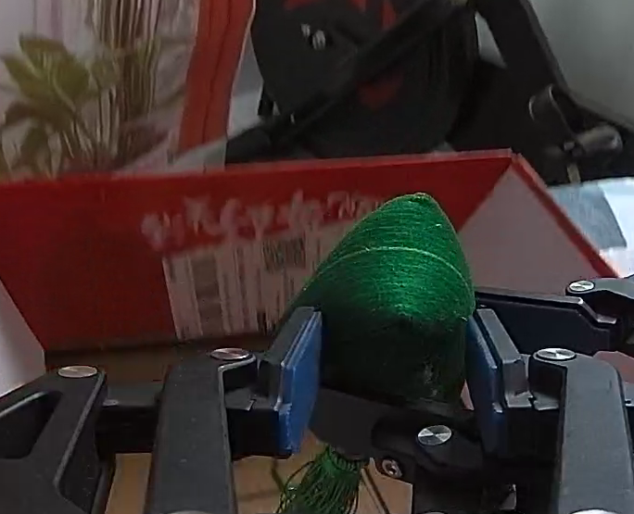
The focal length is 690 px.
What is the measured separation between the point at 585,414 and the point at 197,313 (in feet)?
1.037

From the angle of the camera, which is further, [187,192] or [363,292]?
[187,192]

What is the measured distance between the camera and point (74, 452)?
3.15 inches

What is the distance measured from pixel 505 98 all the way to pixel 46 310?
84.1 centimetres

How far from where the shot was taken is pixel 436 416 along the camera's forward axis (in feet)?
0.451

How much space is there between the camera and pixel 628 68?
1.099 meters

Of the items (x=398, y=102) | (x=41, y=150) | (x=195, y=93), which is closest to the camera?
(x=41, y=150)

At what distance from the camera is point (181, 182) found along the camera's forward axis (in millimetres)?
325

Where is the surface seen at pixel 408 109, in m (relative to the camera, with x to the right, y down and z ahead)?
(0.150, -0.243, 1.119)

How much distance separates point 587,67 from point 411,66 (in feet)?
1.159

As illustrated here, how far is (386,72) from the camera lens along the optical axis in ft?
3.627

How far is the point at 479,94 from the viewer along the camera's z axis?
1057 millimetres

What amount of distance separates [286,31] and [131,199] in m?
0.955

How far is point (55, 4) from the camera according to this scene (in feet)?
2.207

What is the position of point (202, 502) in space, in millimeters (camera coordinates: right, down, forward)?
(-12, 26, 70)

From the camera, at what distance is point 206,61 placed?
2.968 ft

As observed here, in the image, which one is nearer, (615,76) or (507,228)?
(507,228)

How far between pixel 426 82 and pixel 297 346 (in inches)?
39.63

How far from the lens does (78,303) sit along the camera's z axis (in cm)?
35.4

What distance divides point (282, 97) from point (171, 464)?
1251 mm

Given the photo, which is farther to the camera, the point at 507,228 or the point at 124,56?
the point at 124,56

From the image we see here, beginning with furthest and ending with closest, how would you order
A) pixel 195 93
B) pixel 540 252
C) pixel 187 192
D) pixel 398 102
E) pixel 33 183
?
pixel 398 102, pixel 195 93, pixel 540 252, pixel 187 192, pixel 33 183

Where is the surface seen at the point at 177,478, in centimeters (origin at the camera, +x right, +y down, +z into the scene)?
(-1.6, 2.5, 7.4)
